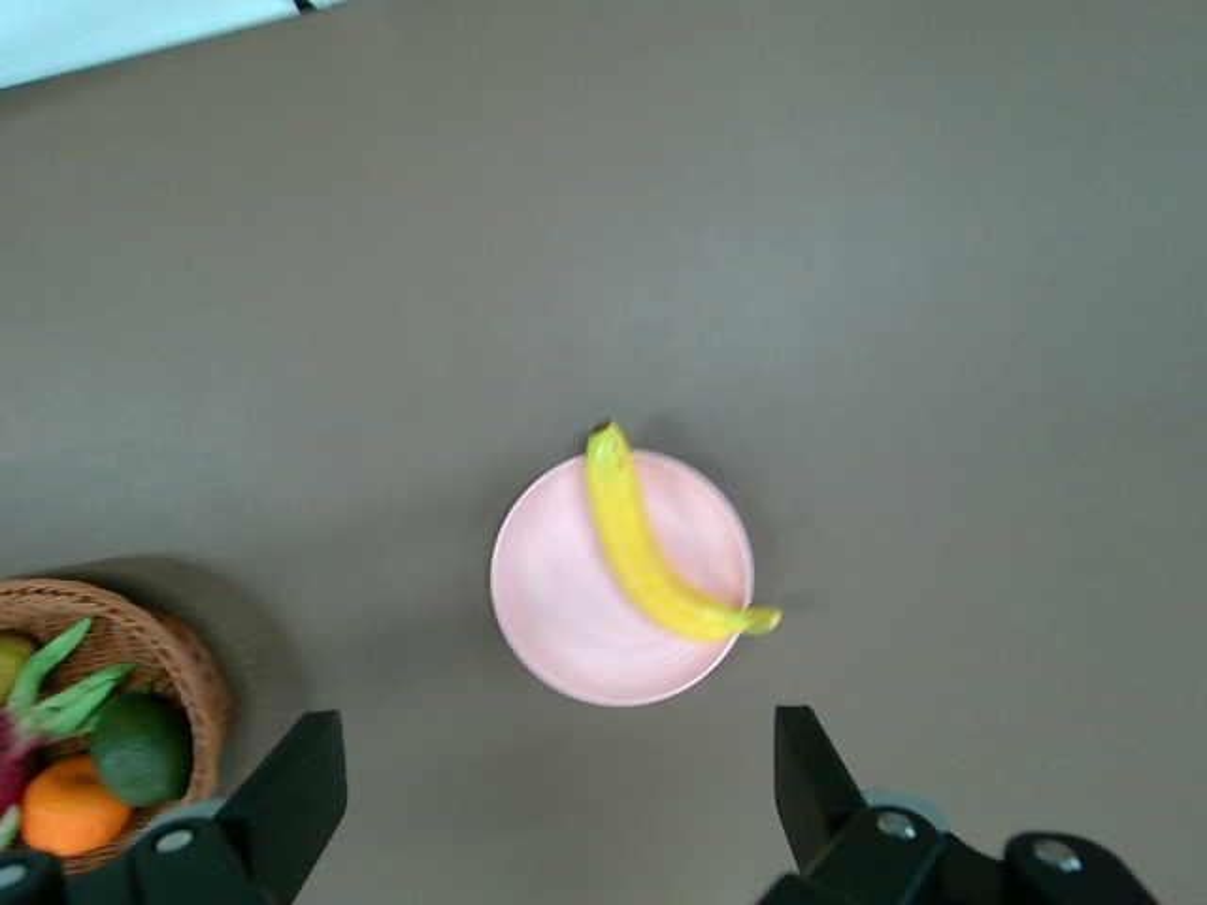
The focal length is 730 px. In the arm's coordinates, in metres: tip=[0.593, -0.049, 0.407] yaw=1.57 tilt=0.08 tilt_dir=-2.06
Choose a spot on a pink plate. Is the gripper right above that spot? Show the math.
Pink plate: pixel (572, 626)
Spot straight below the gripper: (623, 495)
Offset right in the image ~ -0.043 m
Offset up in the image ~ -0.110 m
Image right, in the arm's axes = (cos(yaw), sin(yaw)) = (cos(1.57), sin(1.57)) = (0.001, 1.000)
Image up, in the arm's axes = (-sin(yaw), cos(yaw)) = (-1.000, 0.001)
Move = offset right * image right + offset up * image up = -0.043 * (0.001, 1.000) + (-0.110) * (-1.000, 0.001) = (0.110, -0.043) m
Goal = tip + move = (0.593, -0.049) + (0.110, -0.043) = (0.703, -0.092) m
Distance to move = sqrt(0.110**2 + (-0.043)**2) = 0.118 m
Lined up (within 0.02 m)? 0.118 >= 0.02, so no
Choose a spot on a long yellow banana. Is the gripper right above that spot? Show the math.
Long yellow banana: pixel (681, 608)
Spot straight below the gripper: (623, 495)
Offset right in the image ~ 0.043 m
Offset up in the image ~ -0.088 m
Image right, in the arm's axes = (cos(yaw), sin(yaw)) = (cos(1.57), sin(1.57)) = (0.001, 1.000)
Image up, in the arm's axes = (-sin(yaw), cos(yaw)) = (-1.000, 0.001)
Move = offset right * image right + offset up * image up = 0.043 * (0.001, 1.000) + (-0.088) * (-1.000, 0.001) = (0.088, 0.043) m
Goal = tip + move = (0.593, -0.049) + (0.088, 0.043) = (0.681, -0.006) m
Distance to move = sqrt(0.088**2 + 0.043**2) = 0.098 m
Lined up (within 0.02 m)? 0.098 >= 0.02, so no
